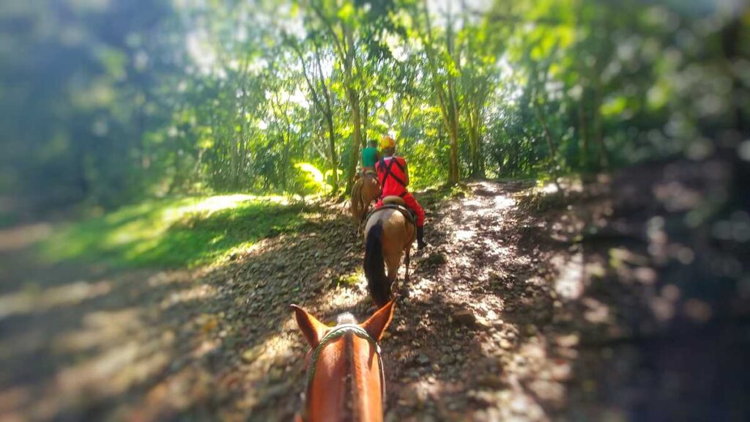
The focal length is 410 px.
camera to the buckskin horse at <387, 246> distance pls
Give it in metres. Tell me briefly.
It's about 4.92 m away.
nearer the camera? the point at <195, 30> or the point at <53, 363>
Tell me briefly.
It's the point at <53, 363>.
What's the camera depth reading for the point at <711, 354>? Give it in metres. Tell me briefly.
Roughly 1.80 m.
